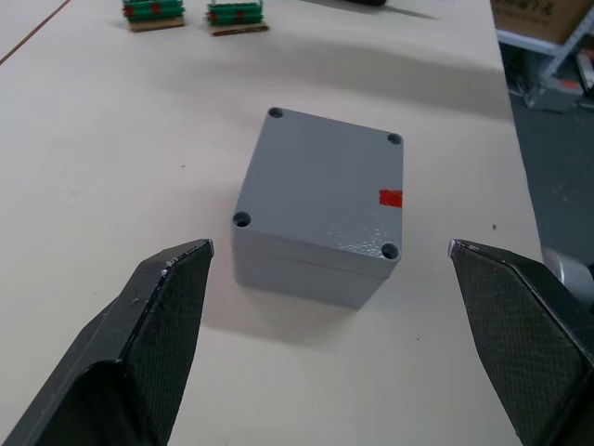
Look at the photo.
Query: Looking at this photo, is the spot at (x=504, y=369) or the lid located at (x=320, y=182) farther from where the picture was taken?
Result: The lid located at (x=320, y=182).
Query: How far is the spot at (x=544, y=332) to the lid located at (x=320, y=182) in millimeters?
Result: 112 millimetres.
Query: What's the depth of the spot at (x=522, y=365) in this frame in millimeters?
Result: 69 millimetres.
Query: Say the depth of the spot at (x=544, y=332). Answer in millimeters.
Result: 64 millimetres.
Query: Roughly how far is the spot at (x=504, y=369) from the spot at (x=522, y=365) in the actual scene in millimeters?
Result: 6 millimetres.
Query: What's the length of the vector from the spot at (x=540, y=310) to the spot at (x=492, y=140) in millimeters?
Result: 247 millimetres.
Query: Give me the depth of the spot at (x=540, y=310). Answer in millimeters.
Result: 65 millimetres.
Query: How far away does the spot at (x=490, y=39) sit from the point where this was shot in millimeters?
Result: 352 millimetres.
